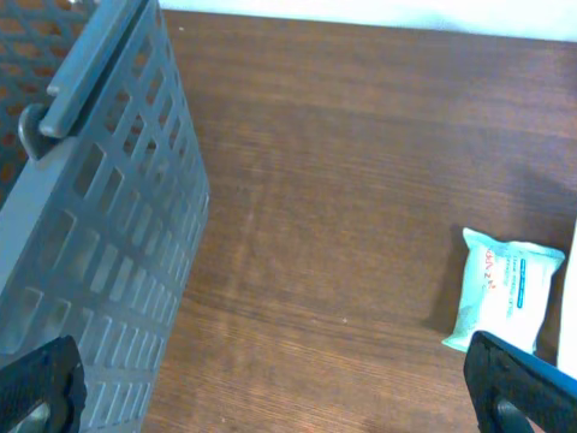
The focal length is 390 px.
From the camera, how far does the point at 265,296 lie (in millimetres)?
392

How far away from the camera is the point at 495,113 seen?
46.0cm

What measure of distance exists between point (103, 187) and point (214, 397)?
25.0 cm

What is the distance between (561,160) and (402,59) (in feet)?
0.72

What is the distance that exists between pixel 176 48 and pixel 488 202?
0.46 meters

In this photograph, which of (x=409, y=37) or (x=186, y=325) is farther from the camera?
(x=409, y=37)

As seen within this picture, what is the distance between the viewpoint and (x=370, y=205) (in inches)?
16.71

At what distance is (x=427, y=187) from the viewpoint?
428mm

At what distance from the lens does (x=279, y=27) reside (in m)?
0.55

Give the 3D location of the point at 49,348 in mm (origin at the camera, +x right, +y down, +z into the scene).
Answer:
(-51, 28, 81)

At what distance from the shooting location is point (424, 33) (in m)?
0.52

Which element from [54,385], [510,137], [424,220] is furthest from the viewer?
[510,137]

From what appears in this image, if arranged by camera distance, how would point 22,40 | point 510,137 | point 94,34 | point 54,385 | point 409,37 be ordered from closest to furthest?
1. point 54,385
2. point 94,34
3. point 22,40
4. point 510,137
5. point 409,37

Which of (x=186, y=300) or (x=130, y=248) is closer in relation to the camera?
(x=130, y=248)

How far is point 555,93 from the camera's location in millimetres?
464

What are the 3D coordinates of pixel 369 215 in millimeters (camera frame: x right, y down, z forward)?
(86, -1, 420)

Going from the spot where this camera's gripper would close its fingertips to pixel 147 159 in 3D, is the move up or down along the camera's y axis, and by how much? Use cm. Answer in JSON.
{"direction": "up", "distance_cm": 6.9}

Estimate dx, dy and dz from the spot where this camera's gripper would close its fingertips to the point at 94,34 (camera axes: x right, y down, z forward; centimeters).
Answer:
(-7.0, -10.4, 5.1)

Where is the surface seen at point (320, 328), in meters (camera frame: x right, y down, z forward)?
(0.030, 0.108, 0.374)

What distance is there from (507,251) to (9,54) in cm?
49.1

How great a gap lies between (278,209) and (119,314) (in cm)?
22.8

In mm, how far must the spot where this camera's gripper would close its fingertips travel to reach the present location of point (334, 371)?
287

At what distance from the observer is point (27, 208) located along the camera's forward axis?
0.416 feet

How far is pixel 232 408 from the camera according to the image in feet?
1.15

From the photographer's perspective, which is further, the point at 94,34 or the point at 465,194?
the point at 465,194

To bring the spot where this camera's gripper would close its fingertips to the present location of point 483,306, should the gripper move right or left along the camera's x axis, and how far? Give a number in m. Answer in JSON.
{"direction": "right", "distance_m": 0.169}

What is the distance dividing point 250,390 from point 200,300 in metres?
0.10
